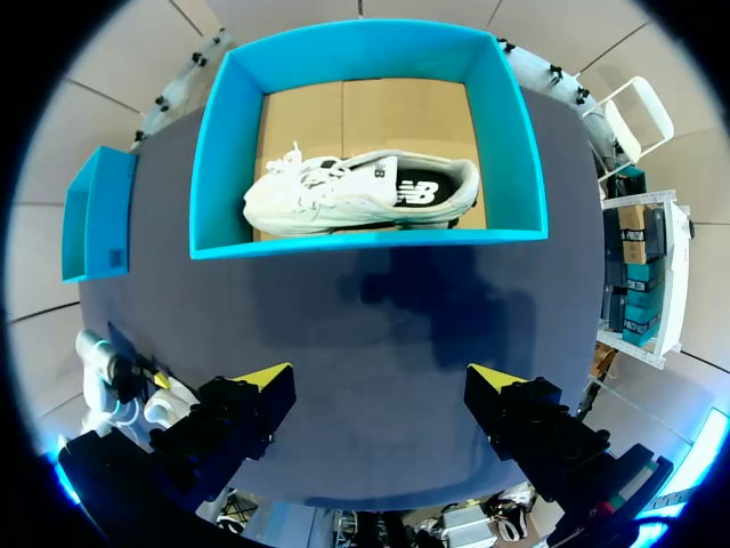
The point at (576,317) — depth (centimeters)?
35.4 centimeters
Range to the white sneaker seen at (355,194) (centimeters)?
21.9 centimeters
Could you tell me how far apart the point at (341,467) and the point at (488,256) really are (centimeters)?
49.0 centimeters
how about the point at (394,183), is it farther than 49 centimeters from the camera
nope
